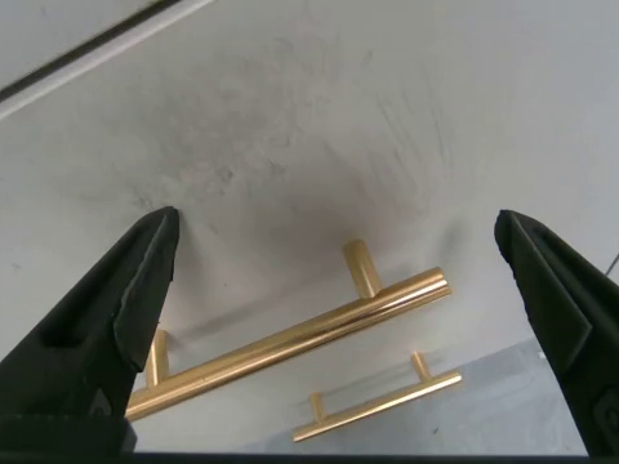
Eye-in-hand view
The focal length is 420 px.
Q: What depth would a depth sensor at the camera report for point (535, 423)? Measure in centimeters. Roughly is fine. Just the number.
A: 51
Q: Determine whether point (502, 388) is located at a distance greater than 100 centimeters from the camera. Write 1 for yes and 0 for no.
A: 0
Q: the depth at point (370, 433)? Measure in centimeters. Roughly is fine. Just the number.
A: 57
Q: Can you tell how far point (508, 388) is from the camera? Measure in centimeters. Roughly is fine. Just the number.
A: 54
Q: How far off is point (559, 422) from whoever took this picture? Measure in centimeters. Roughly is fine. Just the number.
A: 50
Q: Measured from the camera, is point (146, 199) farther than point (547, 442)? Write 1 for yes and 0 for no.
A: 0
